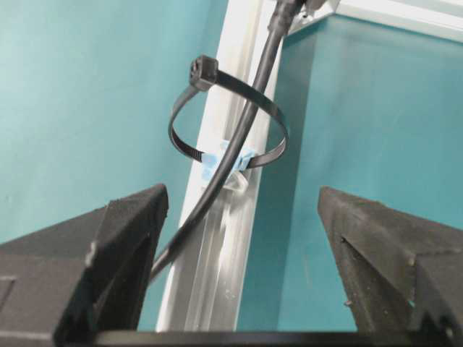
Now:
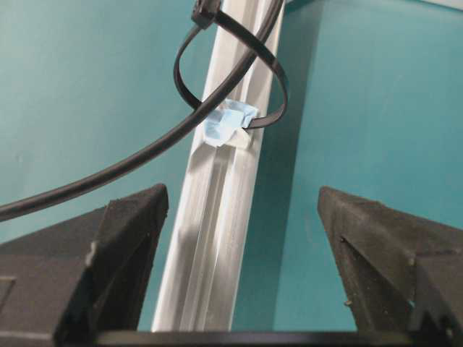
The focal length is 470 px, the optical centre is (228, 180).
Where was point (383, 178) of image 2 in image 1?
hidden
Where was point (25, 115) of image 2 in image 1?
[17, 153]
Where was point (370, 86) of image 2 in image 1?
[369, 121]
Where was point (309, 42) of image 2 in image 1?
[308, 75]
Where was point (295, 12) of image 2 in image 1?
[294, 45]
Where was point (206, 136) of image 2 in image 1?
[202, 179]
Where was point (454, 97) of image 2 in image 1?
[455, 132]
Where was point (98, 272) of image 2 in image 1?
on the gripper
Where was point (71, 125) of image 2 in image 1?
[64, 163]
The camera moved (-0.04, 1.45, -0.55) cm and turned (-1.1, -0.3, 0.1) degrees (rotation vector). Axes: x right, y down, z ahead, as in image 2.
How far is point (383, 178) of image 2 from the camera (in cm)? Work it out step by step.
Match in image 1: hidden, so can't triangulate
Depth ≈ 23.3 cm
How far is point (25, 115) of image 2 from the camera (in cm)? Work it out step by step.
Match in image 1: (17, 153)
Lens distortion: small
With the camera's turn undone = (17, 153) rotated by (1.1, 0.3, -0.1) degrees = (20, 144)
Disparity in y = 144 - 115 = 29 px
Pixels from centre = 144 - 180 = -36 px
Depth = (focal length · move down - pixels from centre · move ahead) / disparity = (470 · 1.45 - (-36) · (-0.55)) / 29 = (681.5 - 19.8) / 29 = 661.7 / 29 = 22.8 cm
